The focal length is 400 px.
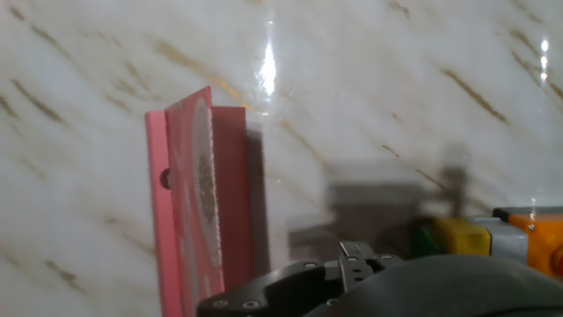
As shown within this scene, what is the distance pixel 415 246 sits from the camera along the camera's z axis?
41.9 centimetres

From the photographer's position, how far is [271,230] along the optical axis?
43.4 centimetres

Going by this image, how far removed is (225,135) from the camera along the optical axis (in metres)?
0.38

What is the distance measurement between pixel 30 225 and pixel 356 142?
1.202 ft

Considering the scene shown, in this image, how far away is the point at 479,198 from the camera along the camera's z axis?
16.80 inches

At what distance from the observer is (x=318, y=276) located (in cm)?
13.4

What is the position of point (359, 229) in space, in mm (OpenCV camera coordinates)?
(78, 75, 432)

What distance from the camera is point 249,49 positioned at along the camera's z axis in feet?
1.36

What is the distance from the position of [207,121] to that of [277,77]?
20.5 cm

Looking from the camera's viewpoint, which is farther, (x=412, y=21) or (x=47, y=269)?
(x=47, y=269)

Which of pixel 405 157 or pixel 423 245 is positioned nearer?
pixel 423 245

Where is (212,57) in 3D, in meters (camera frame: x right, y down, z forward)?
(-0.078, -0.107, 0.417)

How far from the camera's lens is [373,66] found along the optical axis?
415mm

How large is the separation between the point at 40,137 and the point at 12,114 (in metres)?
0.04

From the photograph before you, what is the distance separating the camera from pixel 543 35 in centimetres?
40.9

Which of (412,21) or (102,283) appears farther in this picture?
(102,283)

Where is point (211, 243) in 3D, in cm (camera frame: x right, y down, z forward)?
(-4.7, 5.2, 24.6)

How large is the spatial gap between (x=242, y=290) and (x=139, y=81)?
35.8 cm

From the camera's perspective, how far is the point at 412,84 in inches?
16.40

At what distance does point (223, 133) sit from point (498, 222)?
0.28 m

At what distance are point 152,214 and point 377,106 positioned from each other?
268 mm
